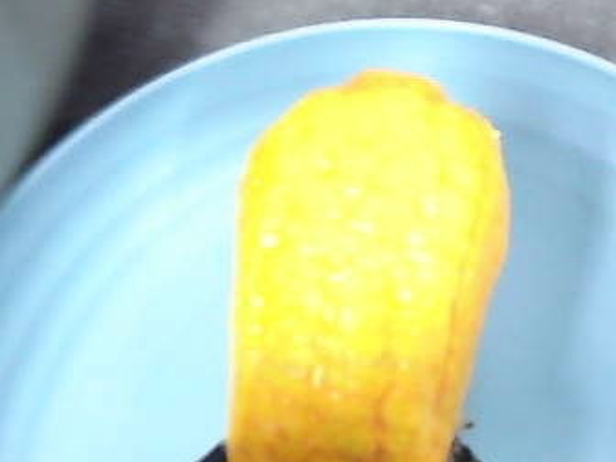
Tell me how far into the scene point (120,204) sits, measured from the camera. Answer: 19.3 cm
i need the depth for the corn at (360,398) Answer: 10.0 cm
From the camera's point of view, which is nearer: point (371,341) or point (578,318)? Answer: Point (371,341)
How much distance separates the camera from point (173,109)? Answer: 19.1 cm
